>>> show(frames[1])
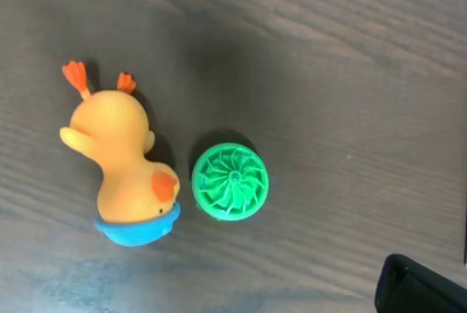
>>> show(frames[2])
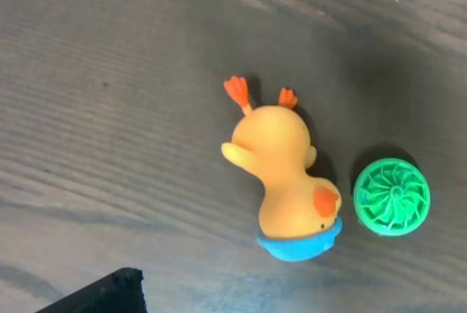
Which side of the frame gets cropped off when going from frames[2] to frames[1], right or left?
left
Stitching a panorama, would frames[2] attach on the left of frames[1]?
yes
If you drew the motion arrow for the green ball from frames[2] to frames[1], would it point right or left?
left
